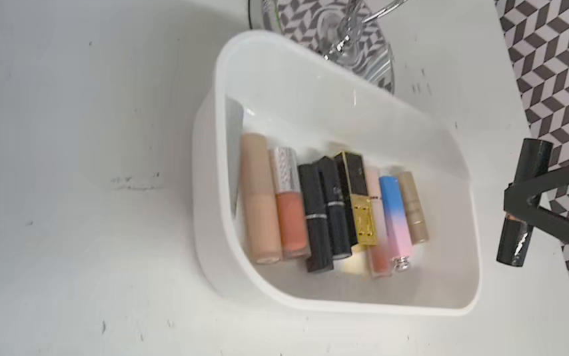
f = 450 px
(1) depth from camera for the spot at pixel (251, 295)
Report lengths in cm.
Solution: 28.1
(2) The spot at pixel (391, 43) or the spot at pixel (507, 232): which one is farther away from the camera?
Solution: spot at pixel (391, 43)
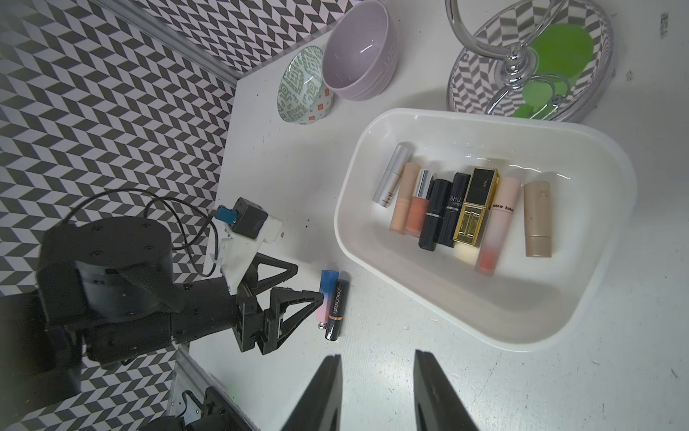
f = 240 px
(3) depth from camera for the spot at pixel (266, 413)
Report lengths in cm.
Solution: 40.7
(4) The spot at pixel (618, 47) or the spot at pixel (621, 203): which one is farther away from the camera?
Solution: spot at pixel (618, 47)
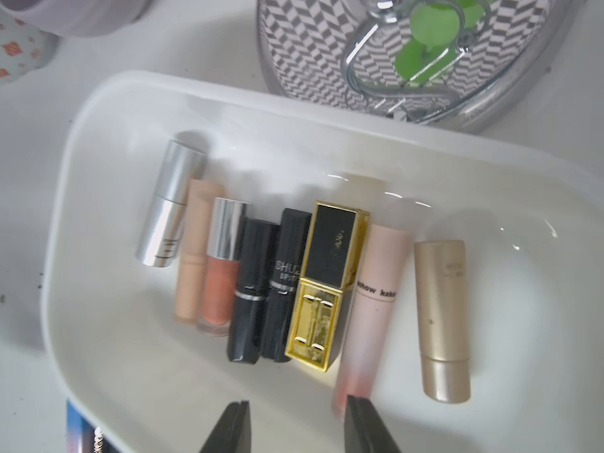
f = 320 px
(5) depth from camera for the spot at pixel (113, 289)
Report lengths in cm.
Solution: 20.2
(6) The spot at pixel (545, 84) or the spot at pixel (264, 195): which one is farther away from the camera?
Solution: spot at pixel (264, 195)
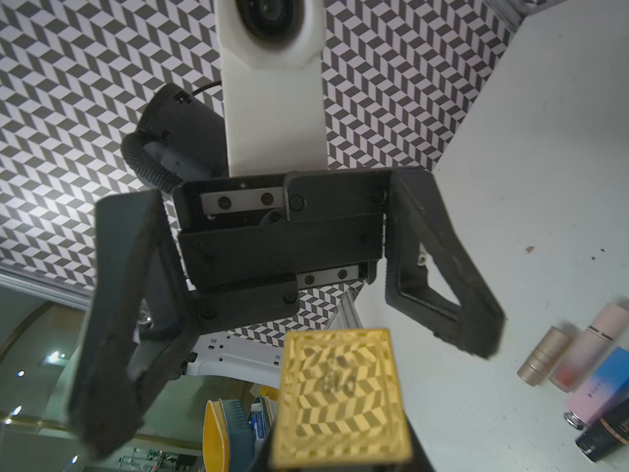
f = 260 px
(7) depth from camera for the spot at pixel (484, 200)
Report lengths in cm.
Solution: 42.9
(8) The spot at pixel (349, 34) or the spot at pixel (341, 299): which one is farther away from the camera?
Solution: spot at pixel (341, 299)
